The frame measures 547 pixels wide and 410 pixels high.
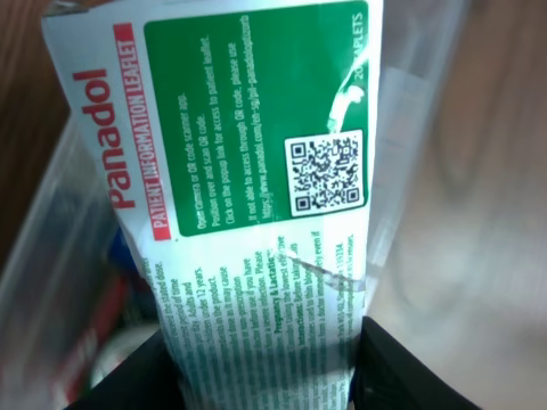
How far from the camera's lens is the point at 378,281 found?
252 millimetres

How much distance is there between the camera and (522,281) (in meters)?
0.265

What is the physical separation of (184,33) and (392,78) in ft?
0.784

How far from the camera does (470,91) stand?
0.268 meters

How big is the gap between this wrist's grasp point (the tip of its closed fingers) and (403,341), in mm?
191

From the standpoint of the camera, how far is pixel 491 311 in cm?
26.1

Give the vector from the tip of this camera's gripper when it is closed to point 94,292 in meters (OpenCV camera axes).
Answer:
(-0.109, 0.021, 0.133)

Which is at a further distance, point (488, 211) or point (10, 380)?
point (488, 211)

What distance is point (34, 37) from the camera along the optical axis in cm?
23.3

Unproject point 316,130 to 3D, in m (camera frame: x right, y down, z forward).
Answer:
(0.007, -0.012, 0.061)

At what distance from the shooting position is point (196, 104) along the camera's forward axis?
0.056m

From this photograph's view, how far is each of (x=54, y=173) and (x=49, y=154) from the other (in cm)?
1.3

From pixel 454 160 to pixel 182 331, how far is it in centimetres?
24.8

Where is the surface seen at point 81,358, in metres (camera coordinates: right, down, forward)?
(-0.100, 0.080, 0.188)

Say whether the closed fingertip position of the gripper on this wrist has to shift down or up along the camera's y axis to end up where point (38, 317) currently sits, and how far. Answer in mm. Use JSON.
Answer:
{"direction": "down", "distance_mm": 36}

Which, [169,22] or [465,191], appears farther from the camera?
[465,191]

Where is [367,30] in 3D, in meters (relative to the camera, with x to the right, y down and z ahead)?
(0.014, -0.027, 0.057)

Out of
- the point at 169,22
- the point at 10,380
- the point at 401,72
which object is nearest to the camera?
the point at 169,22

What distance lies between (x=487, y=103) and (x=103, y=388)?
296 mm

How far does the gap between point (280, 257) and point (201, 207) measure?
0.017m

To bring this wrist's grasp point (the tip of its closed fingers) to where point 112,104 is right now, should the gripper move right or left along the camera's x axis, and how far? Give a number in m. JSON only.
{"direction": "left", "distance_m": 0.020}

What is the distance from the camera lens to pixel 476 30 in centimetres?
27.2

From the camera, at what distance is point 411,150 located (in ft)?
0.853

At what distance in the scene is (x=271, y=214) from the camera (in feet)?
0.211

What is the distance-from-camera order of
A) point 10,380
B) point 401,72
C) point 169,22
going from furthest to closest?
1. point 401,72
2. point 10,380
3. point 169,22

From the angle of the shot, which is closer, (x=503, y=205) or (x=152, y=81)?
(x=152, y=81)

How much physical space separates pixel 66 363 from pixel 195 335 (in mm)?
161
